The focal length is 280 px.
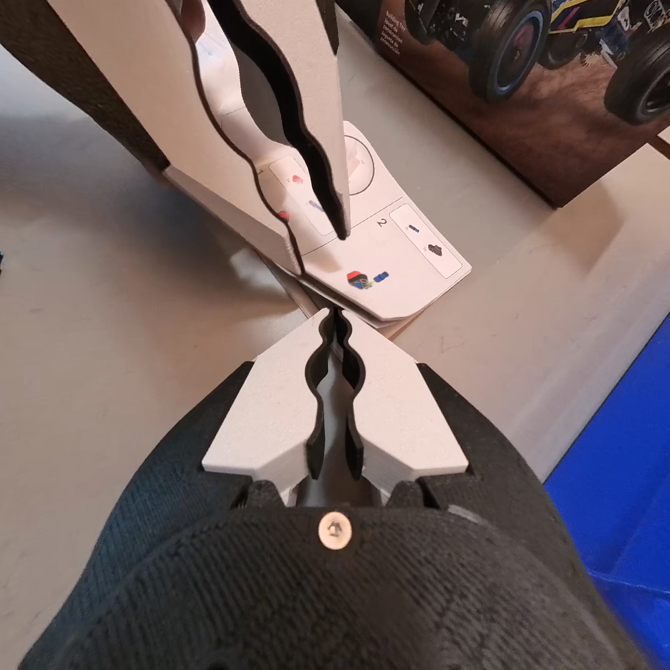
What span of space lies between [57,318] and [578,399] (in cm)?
28.1

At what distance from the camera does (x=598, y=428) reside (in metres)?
0.153

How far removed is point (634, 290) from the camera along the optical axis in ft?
0.653

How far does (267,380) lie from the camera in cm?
8.7

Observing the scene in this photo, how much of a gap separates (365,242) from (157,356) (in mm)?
129

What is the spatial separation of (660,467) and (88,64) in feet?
0.748

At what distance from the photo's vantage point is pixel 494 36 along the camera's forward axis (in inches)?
6.58

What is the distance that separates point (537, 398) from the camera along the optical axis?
0.536 feet

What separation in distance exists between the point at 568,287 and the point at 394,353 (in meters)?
0.169

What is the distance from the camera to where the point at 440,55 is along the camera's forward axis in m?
0.192

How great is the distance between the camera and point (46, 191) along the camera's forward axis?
0.483 ft

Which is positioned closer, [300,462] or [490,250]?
[300,462]

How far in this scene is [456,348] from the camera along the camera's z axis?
16.3cm

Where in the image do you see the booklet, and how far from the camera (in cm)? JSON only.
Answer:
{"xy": [398, 260], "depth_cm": 17.2}

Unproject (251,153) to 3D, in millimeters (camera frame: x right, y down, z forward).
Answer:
(-51, -110, 170)

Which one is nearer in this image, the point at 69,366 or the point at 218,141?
the point at 218,141

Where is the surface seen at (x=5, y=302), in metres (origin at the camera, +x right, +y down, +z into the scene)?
(-0.152, -0.015, 0.130)

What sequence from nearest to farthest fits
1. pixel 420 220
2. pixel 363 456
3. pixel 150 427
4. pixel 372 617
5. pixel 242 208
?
pixel 372 617
pixel 363 456
pixel 242 208
pixel 150 427
pixel 420 220
